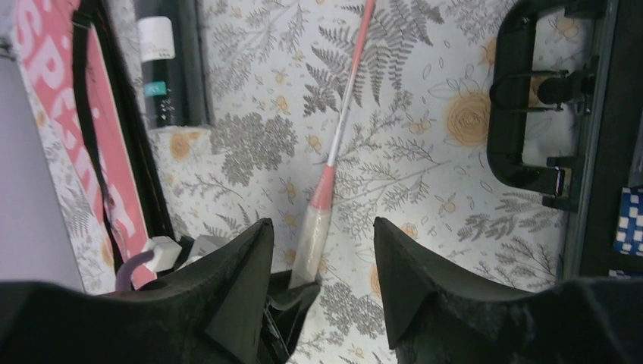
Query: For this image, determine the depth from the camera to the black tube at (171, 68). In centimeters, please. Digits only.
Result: 35.9
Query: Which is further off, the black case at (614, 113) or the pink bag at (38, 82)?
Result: pink bag
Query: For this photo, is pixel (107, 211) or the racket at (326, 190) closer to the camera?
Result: racket at (326, 190)
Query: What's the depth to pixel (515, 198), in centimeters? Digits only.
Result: 26.5
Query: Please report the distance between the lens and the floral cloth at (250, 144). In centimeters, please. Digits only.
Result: 38.8
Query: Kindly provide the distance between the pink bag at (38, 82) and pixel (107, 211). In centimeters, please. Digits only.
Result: 27.4
